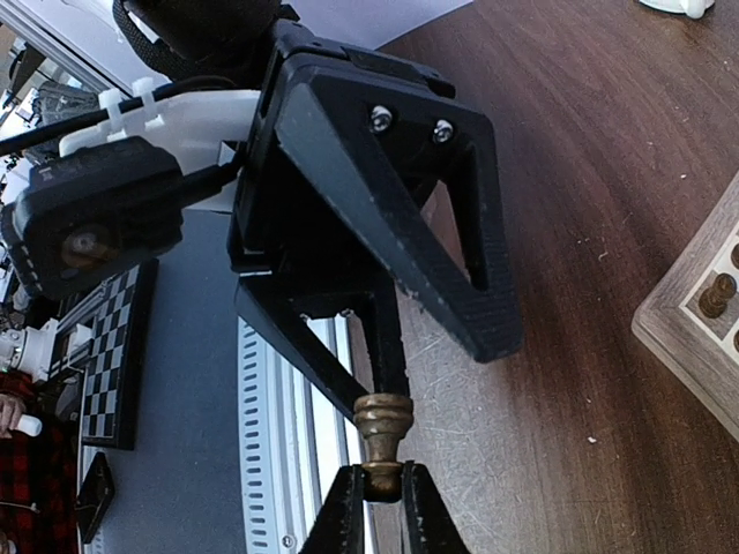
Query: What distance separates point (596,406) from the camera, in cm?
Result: 20.0
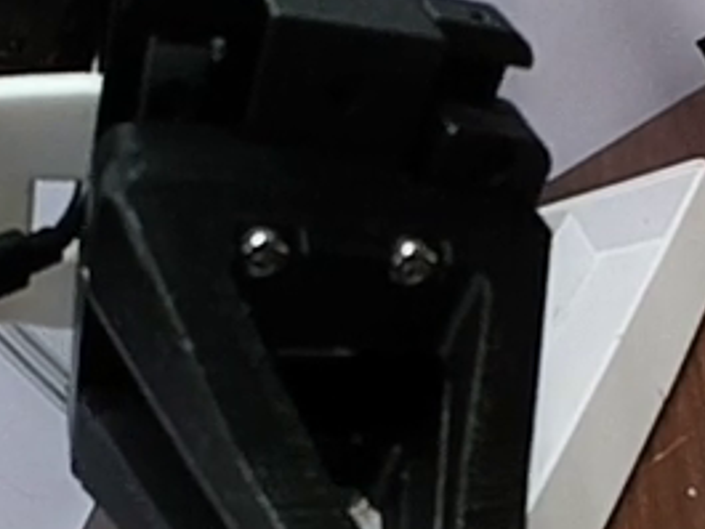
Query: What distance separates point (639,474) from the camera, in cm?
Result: 35.5
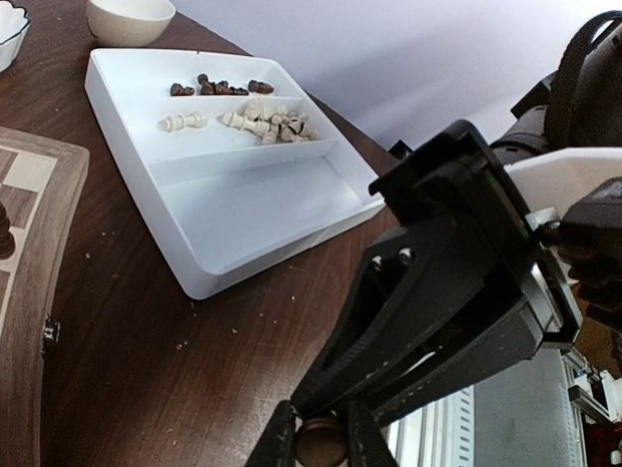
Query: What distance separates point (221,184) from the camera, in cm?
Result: 30.7
